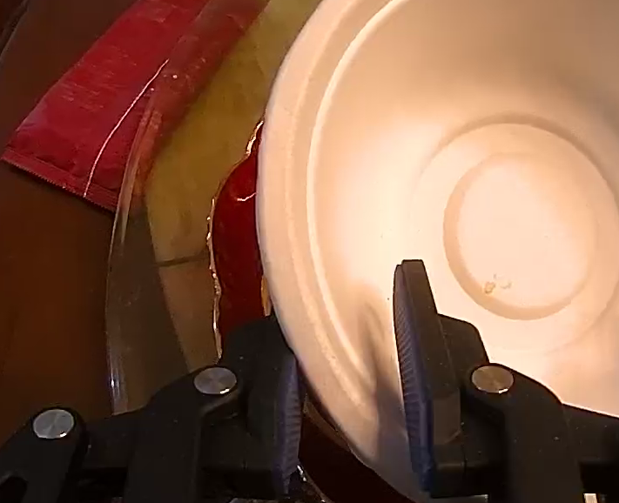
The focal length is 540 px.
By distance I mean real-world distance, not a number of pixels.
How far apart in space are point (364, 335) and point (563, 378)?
0.232 feet

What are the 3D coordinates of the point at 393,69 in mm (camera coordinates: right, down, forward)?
(20, -44, 124)

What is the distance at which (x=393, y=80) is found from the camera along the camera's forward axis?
126 millimetres

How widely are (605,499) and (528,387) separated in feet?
0.079

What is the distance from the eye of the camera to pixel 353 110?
119 mm

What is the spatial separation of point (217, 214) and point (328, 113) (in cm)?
6.9

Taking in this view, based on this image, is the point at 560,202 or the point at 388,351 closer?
the point at 388,351

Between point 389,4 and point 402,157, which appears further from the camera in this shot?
point 402,157

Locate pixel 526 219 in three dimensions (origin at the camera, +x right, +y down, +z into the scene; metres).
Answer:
(0.063, -0.008, 0.149)

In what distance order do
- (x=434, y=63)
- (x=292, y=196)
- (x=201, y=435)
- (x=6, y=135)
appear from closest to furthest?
(x=201, y=435)
(x=292, y=196)
(x=434, y=63)
(x=6, y=135)

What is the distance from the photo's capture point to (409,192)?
0.141 m

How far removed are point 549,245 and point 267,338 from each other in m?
0.094

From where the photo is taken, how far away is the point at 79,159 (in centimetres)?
25.3

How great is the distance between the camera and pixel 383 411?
0.094 m

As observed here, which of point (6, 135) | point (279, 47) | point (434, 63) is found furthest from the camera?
point (279, 47)

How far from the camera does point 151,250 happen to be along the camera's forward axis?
0.792ft

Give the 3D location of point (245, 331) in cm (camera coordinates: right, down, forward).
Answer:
(-1.2, 1.5, 10.1)

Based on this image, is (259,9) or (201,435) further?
(259,9)

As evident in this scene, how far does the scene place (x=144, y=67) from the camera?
0.281 m

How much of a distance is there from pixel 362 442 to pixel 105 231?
0.194 meters

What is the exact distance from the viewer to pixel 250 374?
0.090 meters

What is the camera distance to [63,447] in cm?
7.1

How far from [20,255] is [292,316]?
19.4 centimetres
